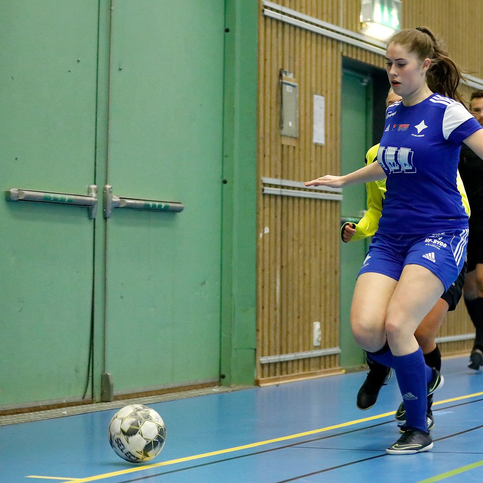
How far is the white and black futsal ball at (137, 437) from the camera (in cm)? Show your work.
Endpoints: (137, 404), (137, 462)
Actual size ~ 23.2 cm
Size in the image = 462 - 404 = 58 px
Focal length ~ 1680 px
Depth = focal length * actual size / size in the image = 1680 * 23.2 / 58 = 672.0 cm
